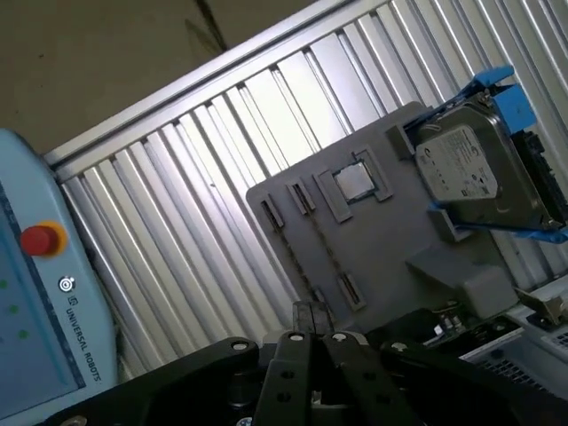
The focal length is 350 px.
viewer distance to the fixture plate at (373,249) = 14.5 inches
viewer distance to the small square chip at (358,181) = 14.0 inches
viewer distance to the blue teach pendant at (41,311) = 14.0 inches
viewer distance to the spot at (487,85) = 8.2 inches
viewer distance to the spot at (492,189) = 10.0 inches
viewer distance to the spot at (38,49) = 44.6 inches
